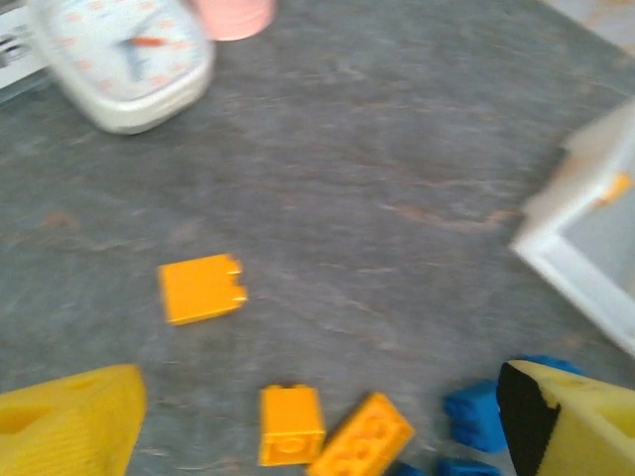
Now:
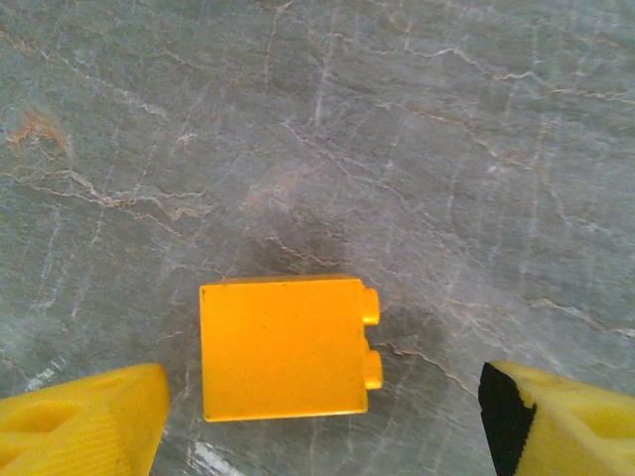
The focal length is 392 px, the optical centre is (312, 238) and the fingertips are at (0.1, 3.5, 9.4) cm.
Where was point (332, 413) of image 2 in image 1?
[222, 310]
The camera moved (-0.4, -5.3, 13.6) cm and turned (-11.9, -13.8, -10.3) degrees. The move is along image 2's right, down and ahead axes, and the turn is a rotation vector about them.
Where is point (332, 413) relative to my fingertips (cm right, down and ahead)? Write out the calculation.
Same point in image 1: (222, 310)
Lens distortion: small
Without the rotation = (222, 310) rotated by (11.9, 13.8, 10.3) degrees = (315, 219)
Parallax in y = 219 - 413 = -194 px
Pixels from centre = 219 - 238 = -19 px
Depth = (focal length * move down - pixels from centre * move ahead) / parallax = (392 * (-5.3) - (-19) * 13.6) / (-194) = (-2077.6 - (-258.4)) / (-194) = -1819.2 / (-194) = 9.4 cm
Right of the camera = (x - centre x) * depth / focal length = (332 - 312) * 9.4 / 392 = 0.5 cm
Down from the camera = (y - centre y) * depth / focal length = (413 - 238) * 9.4 / 392 = 4.2 cm
Offset = (right, down, depth) - fingertips = (0.5, 4.2, 9.4) - (0.1, 3.5, 9.4) = (0.4, 0.7, 0.0) cm
If I closed now, would that point be between the fingertips? yes
